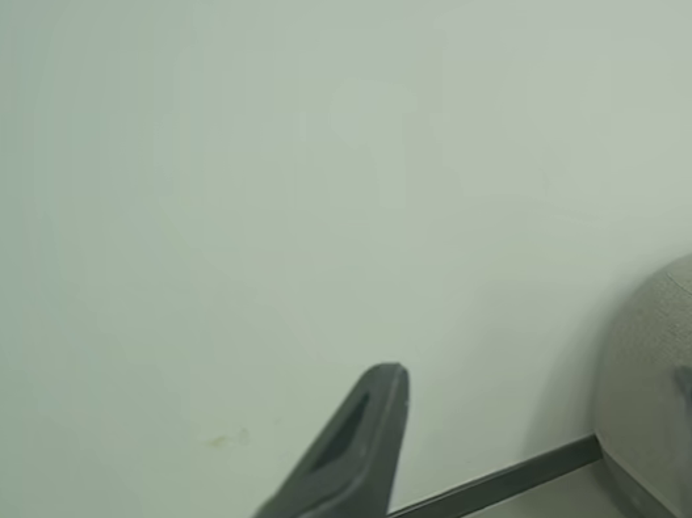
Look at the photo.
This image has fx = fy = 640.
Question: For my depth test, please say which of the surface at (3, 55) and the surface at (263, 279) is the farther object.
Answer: The surface at (263, 279).

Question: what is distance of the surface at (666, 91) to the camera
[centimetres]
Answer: Roughly 56.4 centimeters.

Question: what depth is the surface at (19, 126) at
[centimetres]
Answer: Roughly 42.3 centimeters.

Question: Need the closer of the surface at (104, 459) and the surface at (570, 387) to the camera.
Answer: The surface at (104, 459).

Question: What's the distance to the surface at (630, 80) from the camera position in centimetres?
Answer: Roughly 54.8 centimeters.

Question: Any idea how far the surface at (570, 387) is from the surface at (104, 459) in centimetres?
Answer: Roughly 45.8 centimeters.

